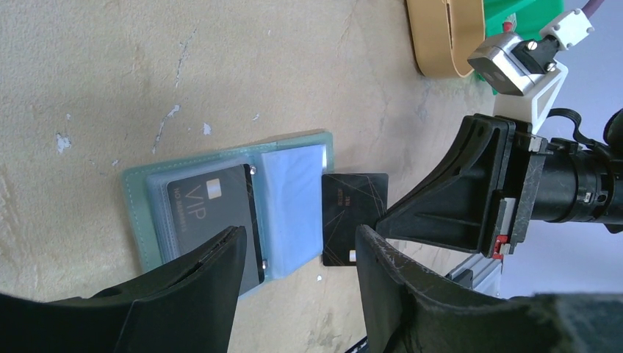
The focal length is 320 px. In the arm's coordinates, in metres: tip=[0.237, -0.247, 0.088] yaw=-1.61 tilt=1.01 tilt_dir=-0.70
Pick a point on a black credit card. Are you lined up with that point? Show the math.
Black credit card: at (211, 196)
Where the gripper would land if it went straight down: (228, 212)
Gap right in the picture ≈ -0.011 m
Gap up in the picture ≈ 0.011 m
Picture right, in the arm's axes = (cos(yaw), sin(yaw)) = (cos(-1.61), sin(-1.61)) = (-0.039, -0.999)
Picture up, in the arm's axes = (-sin(yaw), cos(yaw)) = (0.999, -0.039)
Move = gap right · picture right + gap up · picture up = -0.011 · (-0.039, -0.999) + 0.011 · (0.999, -0.039) = (0.011, 0.011) m
Goal = tip + move = (0.237, -0.247) + (0.011, 0.011) = (0.248, -0.236) m
Length of the move = √(0.011² + 0.011²) = 0.016 m
Lined up (within 0.02 m)? 0.016 < 0.02, so yes
